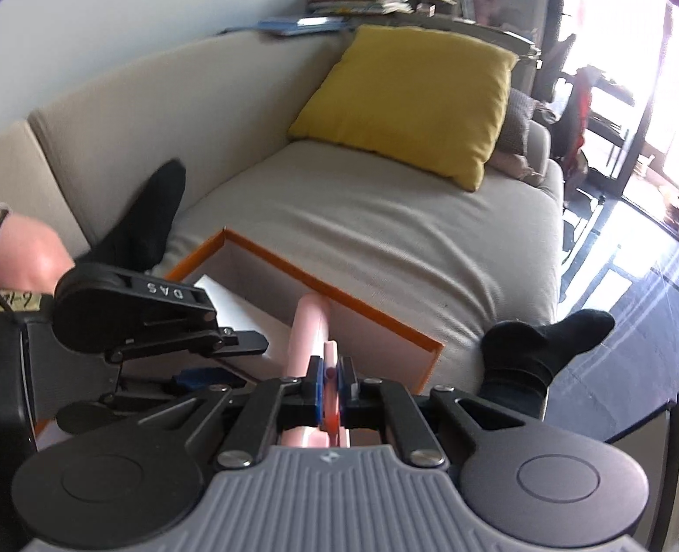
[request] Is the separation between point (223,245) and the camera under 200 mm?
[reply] no
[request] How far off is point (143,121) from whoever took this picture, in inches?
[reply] Its depth is about 16.2 in.
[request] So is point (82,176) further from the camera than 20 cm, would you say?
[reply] yes
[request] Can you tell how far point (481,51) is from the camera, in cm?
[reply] It's 49.4 cm away.
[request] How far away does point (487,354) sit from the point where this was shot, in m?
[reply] Approximately 0.317 m.
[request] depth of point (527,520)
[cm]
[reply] Maybe 3.5 cm.
